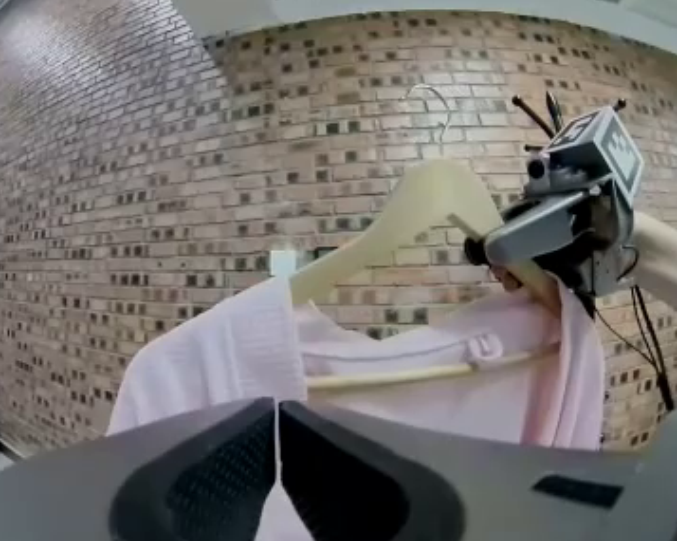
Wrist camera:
In this image, the depth of the pink garment @ (220,361) is roughly 16.5 centimetres.
The depth of the spot at (281,228) is 105.1 centimetres.
From where the picture was taken, the spot at (31,314) is about 112.0 centimetres away.
The spot at (169,61) has a depth from the camera of 110.3 centimetres.
Looking through the camera, the spot at (213,52) is about 109.1 centimetres away.
